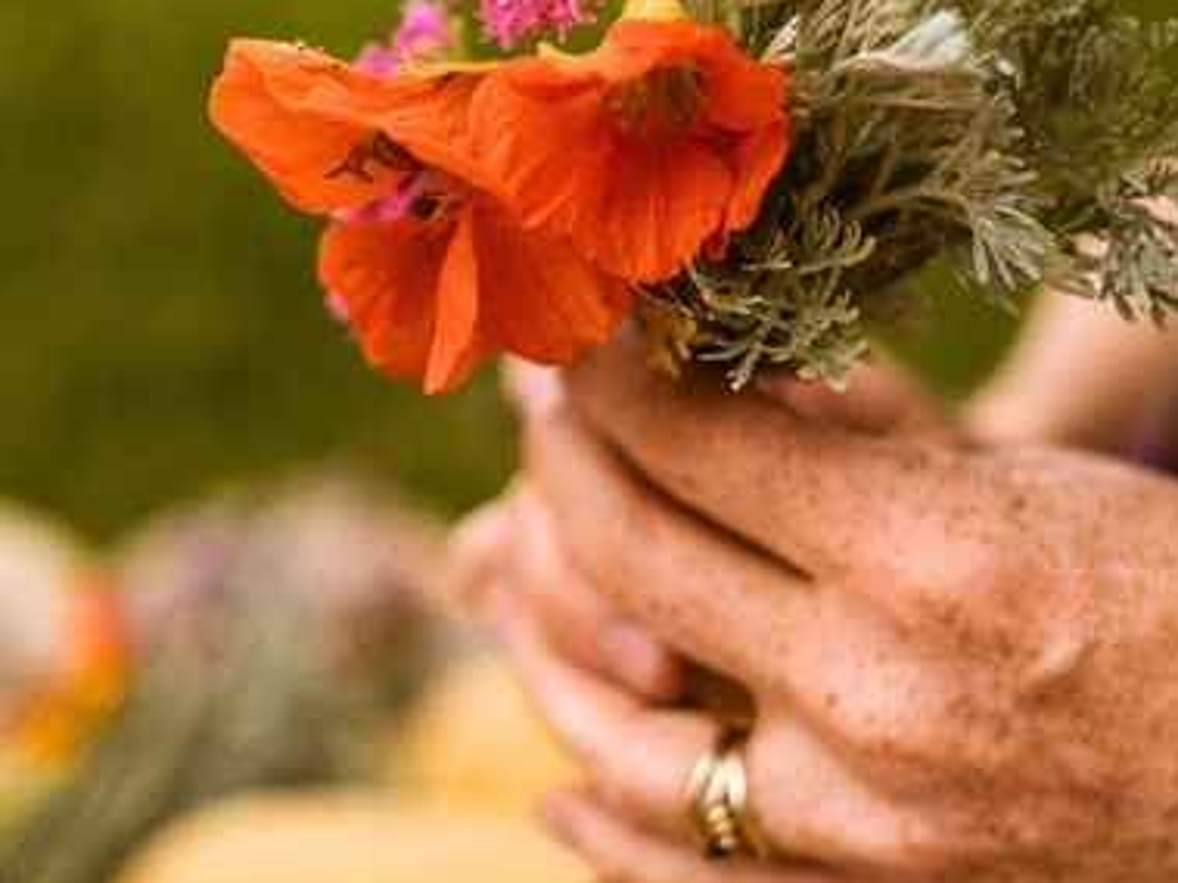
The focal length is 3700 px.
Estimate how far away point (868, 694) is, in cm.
53.0
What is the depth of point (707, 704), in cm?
58.9
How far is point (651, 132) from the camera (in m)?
0.485
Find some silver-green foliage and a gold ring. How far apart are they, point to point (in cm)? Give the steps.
Silver-green foliage: pixel (946, 104), depth ~ 49.4 cm
Gold ring: pixel (725, 800), depth ~ 56.5 cm
Gap across the image ~ 10.8 cm
Depth gap = 56.5 - 49.4 = 7.1 cm
Straight-line distance = sqrt(gap across the image**2 + depth gap**2) = sqrt(10.8**2 + 7.1**2) = 12.9 cm
